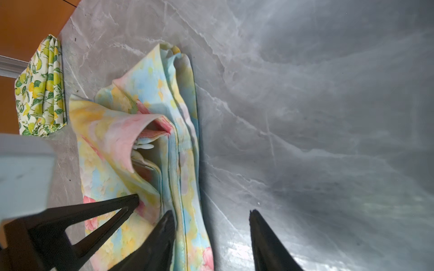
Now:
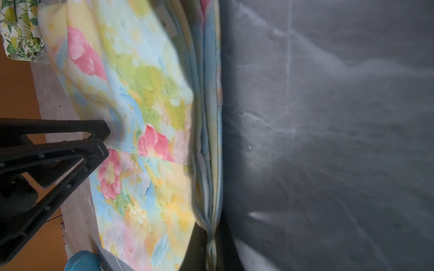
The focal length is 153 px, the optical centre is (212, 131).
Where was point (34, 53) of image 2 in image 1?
[47, 134]
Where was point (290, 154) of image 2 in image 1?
[286, 205]
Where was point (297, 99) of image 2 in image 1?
[282, 170]
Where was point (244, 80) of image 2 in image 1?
[247, 159]
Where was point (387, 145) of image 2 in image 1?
[336, 194]
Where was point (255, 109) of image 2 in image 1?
[257, 177]
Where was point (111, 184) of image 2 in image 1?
hidden
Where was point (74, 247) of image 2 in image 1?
out of view
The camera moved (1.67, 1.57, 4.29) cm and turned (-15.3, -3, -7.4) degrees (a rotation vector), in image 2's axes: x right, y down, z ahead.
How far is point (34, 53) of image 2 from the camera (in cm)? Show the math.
Match in image 1: (47, 134)
Lens distortion: small, but non-square pixels can throw off triangulation
Depth ≈ 34.7 cm
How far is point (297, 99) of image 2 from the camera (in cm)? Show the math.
Match in image 1: (282, 170)
Lens distortion: small
Corrected for the turn = (282, 170) rotated by (15.3, 3, 7.4) degrees = (286, 138)
Shift in y = 138 - 99 = 39 px
Pixels from centre = 138 - 131 = 7 px
Depth = (focal length × move down - pixels from centre × move ahead) / shift = (153 × 1.57 - 7 × 4.29) / 39 = (240.21 - 30.03) / 39 = 210.18 / 39 = 5.4 cm
